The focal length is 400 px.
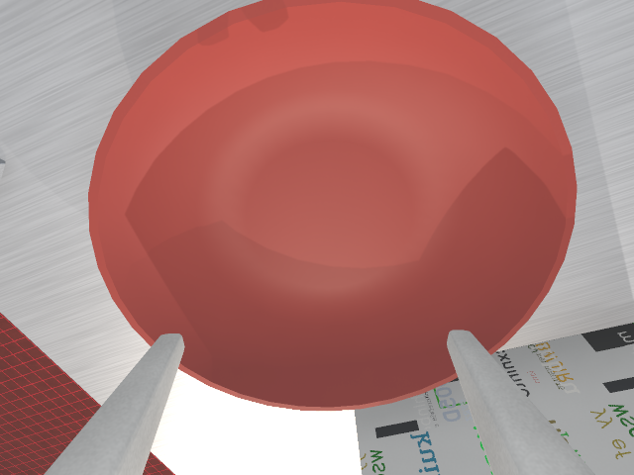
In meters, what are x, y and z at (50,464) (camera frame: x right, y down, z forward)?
(-1.257, 1.070, 1.865)

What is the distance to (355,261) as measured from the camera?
179mm

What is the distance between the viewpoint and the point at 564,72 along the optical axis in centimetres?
14.4

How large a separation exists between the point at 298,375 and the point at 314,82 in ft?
0.42

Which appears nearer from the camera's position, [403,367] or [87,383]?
[403,367]

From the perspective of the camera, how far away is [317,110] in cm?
14.4

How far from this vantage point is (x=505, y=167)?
0.464ft

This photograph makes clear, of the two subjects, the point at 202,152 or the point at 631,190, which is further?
the point at 631,190

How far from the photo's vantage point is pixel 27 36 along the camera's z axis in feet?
0.44

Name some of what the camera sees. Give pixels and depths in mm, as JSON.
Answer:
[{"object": "bowl", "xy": [332, 199], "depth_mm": 163}]

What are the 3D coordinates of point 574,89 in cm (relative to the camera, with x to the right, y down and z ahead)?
(9.5, -5.5, 14.7)

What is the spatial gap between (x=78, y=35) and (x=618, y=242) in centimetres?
23.6

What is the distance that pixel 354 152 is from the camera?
0.15m

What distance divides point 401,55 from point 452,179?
55 mm

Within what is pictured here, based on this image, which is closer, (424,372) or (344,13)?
(344,13)

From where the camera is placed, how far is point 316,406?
18.3 cm

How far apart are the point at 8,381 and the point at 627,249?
202.4 centimetres

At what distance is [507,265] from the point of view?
0.523 feet
